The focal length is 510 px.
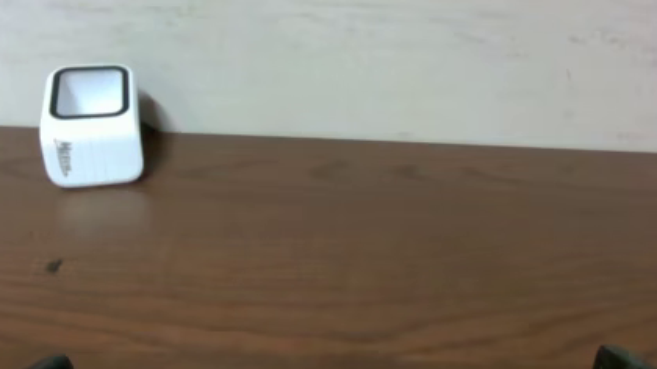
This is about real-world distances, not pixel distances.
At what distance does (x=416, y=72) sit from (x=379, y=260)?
26.8cm

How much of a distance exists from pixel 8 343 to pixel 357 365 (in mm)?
219

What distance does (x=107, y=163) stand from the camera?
478 millimetres

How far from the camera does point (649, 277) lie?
403mm

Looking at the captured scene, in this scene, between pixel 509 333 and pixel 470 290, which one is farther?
pixel 470 290

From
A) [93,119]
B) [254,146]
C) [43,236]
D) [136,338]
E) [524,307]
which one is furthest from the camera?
[254,146]

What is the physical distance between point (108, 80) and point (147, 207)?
14.9cm

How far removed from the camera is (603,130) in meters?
0.624

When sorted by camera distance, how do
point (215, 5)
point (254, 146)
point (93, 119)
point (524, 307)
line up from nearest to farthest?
point (524, 307)
point (93, 119)
point (215, 5)
point (254, 146)

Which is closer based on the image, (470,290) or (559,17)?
(470,290)

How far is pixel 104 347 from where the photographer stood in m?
0.309

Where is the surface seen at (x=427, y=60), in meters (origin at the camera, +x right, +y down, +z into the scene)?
(0.112, -0.140, 0.582)

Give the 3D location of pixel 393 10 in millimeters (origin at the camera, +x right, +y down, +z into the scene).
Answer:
(70, -187, 556)

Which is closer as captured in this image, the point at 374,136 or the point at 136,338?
the point at 136,338

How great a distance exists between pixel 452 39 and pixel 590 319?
1.109 ft

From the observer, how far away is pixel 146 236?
16.52 inches

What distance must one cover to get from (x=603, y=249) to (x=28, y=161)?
1.862 ft

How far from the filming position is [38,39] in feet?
1.853

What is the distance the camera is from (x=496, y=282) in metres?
0.389

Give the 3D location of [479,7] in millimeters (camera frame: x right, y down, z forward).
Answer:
(162, -191, 556)

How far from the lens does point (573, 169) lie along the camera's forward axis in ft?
1.895

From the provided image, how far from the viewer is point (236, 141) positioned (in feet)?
1.982

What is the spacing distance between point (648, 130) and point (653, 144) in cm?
2.2
